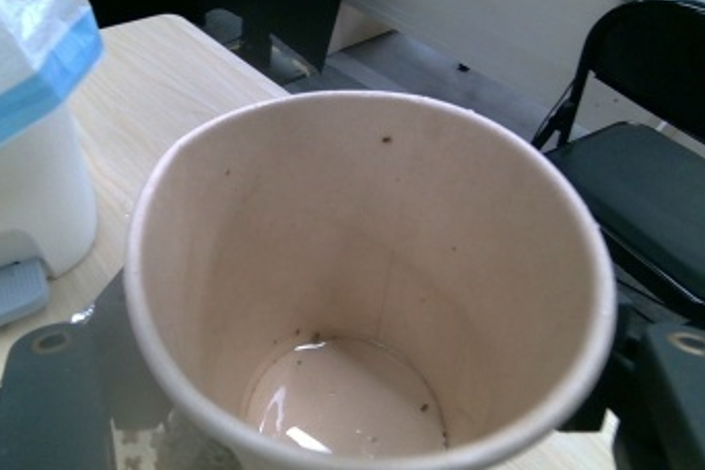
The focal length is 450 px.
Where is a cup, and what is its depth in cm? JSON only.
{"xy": [357, 244], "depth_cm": 14.4}
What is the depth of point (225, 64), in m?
0.571
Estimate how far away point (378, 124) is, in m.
0.105
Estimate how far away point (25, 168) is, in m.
0.261
